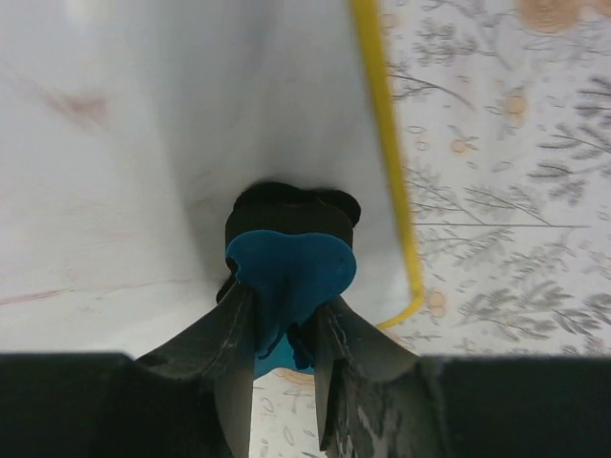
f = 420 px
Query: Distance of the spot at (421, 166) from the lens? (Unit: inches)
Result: 10.3 inches
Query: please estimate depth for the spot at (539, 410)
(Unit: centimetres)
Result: 3.2 centimetres
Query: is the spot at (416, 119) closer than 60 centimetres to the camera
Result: yes
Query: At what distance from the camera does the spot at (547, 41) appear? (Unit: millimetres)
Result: 259 millimetres
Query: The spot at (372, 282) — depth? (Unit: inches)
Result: 10.4 inches
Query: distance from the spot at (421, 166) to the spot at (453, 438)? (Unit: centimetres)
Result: 24.3 centimetres
